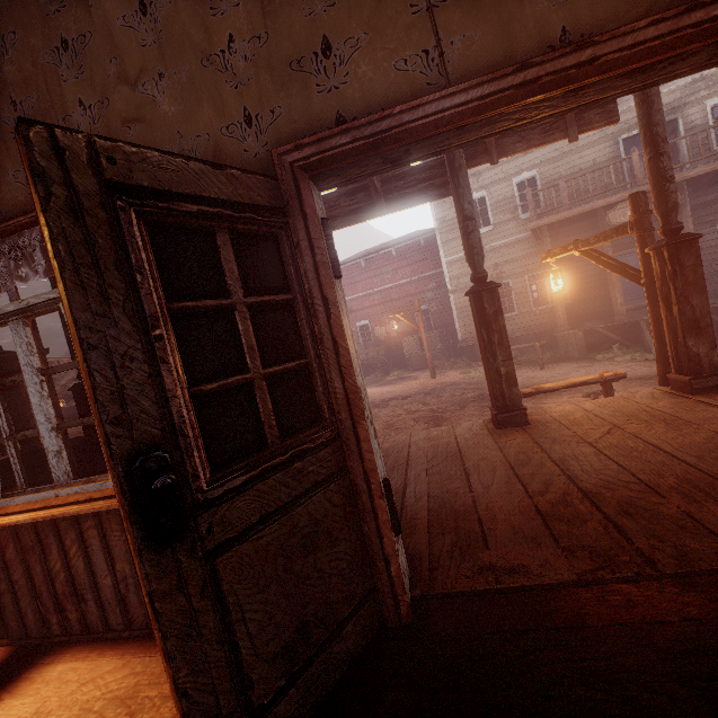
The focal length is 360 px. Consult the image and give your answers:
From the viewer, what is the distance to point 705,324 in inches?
147

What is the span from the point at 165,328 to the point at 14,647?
2675mm

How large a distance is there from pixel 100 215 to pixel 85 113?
133cm

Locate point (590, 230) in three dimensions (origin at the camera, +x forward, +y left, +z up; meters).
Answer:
(13.98, -8.96, 4.97)

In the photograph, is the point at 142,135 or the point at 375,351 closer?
the point at 142,135

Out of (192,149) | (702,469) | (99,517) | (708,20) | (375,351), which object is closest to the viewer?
(708,20)

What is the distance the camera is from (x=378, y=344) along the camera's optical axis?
74.2 ft

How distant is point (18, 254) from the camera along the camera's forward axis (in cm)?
197

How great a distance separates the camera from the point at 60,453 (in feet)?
7.02

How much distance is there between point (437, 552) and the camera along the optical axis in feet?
7.25

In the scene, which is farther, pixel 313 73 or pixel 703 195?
pixel 703 195

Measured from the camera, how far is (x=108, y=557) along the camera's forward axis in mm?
2094

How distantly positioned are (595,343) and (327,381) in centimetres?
1338

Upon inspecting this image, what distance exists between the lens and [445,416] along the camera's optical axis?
9016 mm

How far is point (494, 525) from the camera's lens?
235cm

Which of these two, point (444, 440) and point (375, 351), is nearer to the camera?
point (444, 440)

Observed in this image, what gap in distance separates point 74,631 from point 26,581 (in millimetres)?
434

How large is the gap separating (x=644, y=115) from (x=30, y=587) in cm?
651

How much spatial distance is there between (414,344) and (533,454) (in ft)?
52.8

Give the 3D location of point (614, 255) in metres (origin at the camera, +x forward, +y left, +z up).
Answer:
(13.62, -9.68, 3.91)

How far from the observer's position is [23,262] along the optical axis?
6.47 feet

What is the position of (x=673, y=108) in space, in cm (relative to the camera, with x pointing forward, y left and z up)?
(1229, -1072, 852)

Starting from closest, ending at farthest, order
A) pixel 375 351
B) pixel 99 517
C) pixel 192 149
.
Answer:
pixel 192 149, pixel 99 517, pixel 375 351
